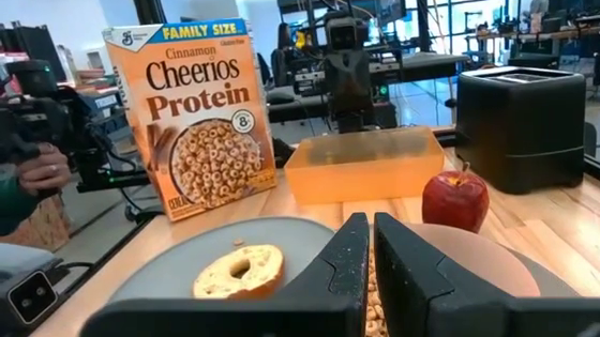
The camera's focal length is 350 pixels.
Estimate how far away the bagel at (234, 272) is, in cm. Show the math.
Physical size ≈ 8.9 cm
Edges: (201, 272), (283, 272)
Apparent size = 283 - 201 = 82 px
Distance = focal length * physical size / apparent size = 350 * 8.9 / 82 = 38.0 cm
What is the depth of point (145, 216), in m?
0.609
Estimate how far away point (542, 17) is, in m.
4.570
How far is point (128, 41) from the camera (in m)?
0.488
